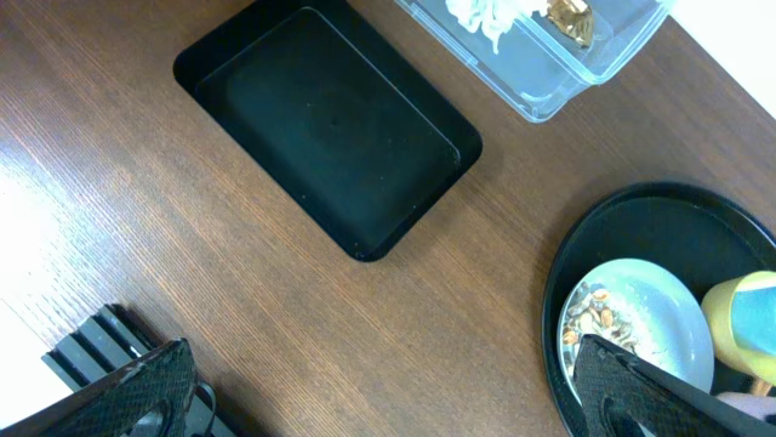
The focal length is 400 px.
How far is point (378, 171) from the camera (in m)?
0.418
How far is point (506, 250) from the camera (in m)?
0.429
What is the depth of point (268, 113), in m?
0.408
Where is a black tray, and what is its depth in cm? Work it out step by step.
Pixel: (361, 141)
Edges: (265, 171), (389, 46)
Size in pixels = √((389 − 265)² + (171 − 46)²) = 176 px
Real size ≈ 19.1 cm
Depth = focal length × real size / size in pixels = 400 × 19.1 / 176 = 43.4 cm
